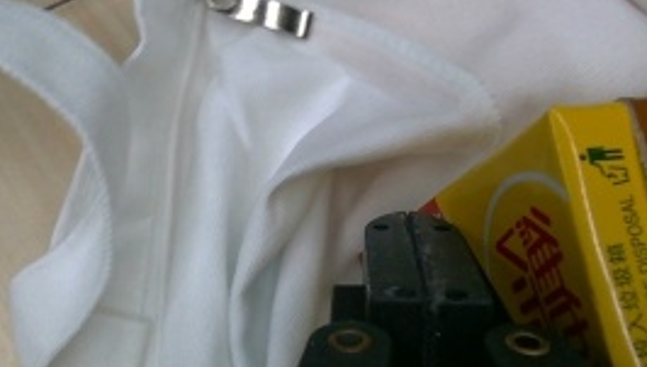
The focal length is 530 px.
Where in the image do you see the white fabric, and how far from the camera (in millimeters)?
(242, 168), 142 millimeters

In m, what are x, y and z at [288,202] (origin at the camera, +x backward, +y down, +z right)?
(-0.131, 0.005, -0.008)

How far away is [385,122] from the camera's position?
0.132 m

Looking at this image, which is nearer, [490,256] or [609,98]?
[490,256]

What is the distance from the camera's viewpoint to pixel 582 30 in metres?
0.147

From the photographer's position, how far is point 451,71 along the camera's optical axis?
5.32 inches

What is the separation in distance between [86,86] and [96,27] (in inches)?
3.02

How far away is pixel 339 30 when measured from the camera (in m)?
0.162

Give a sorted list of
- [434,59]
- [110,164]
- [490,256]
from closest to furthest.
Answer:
1. [490,256]
2. [110,164]
3. [434,59]

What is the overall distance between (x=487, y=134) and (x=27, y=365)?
0.125 m

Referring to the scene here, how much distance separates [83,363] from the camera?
135 mm

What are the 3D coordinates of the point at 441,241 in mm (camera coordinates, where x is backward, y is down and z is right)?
(-93, 10, 21)

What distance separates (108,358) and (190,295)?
32mm

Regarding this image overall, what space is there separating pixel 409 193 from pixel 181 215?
6.7cm

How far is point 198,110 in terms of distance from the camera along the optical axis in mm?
153

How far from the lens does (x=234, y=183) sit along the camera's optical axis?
0.139m

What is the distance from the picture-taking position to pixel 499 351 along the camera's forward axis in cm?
6.6

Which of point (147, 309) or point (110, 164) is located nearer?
point (110, 164)
